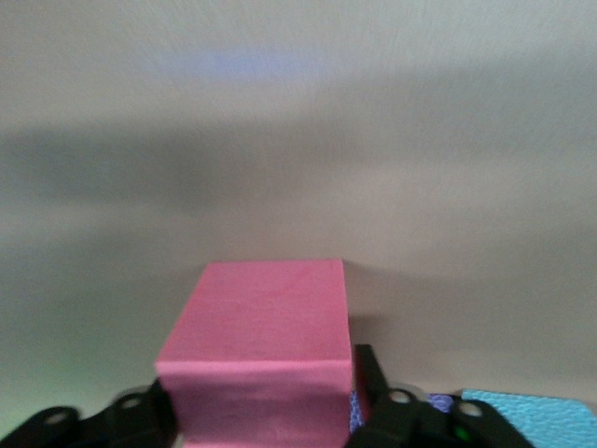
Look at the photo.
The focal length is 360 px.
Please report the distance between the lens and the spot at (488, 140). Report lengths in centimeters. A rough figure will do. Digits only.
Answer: 13
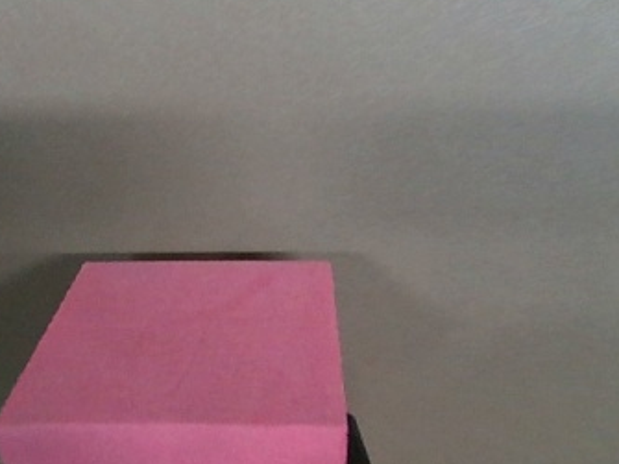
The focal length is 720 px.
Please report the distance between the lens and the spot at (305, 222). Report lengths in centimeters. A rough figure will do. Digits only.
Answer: 19
